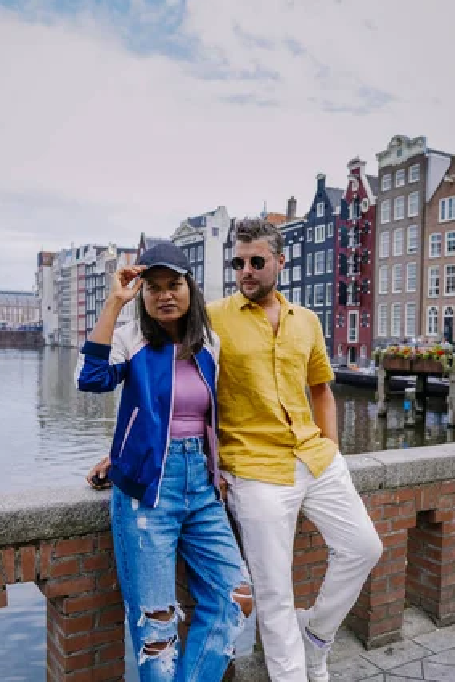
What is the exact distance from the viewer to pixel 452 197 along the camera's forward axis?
4721 cm

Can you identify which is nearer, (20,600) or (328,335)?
(20,600)

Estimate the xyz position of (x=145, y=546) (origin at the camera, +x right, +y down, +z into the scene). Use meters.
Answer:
(-0.28, 0.71, 2.34)

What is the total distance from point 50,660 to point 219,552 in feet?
2.99

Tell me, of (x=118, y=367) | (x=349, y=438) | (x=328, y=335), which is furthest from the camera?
(x=328, y=335)

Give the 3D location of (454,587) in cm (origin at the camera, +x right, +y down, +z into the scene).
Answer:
(123, 134, 371)

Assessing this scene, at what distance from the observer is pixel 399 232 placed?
51.7m

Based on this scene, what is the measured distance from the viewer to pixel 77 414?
32.7 m

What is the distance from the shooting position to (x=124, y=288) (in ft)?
8.27

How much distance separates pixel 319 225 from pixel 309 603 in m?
57.3

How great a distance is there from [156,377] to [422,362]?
1163 inches

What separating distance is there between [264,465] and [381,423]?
29674 mm

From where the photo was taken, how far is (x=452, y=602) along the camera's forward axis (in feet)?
12.2

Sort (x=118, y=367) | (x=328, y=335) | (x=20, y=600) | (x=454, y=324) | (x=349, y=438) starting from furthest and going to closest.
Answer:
1. (x=328, y=335)
2. (x=454, y=324)
3. (x=349, y=438)
4. (x=20, y=600)
5. (x=118, y=367)

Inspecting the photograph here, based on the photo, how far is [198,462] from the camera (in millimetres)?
2478

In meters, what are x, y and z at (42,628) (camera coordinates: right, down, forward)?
(-2.40, 3.72, 8.67)

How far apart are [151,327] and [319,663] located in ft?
5.54

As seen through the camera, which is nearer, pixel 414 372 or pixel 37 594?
pixel 37 594

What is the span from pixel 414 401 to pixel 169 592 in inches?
1242

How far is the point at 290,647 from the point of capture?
260cm

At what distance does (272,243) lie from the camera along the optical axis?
288cm

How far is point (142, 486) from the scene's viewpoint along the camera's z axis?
2.34 meters

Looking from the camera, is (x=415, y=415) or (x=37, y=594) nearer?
(x=37, y=594)
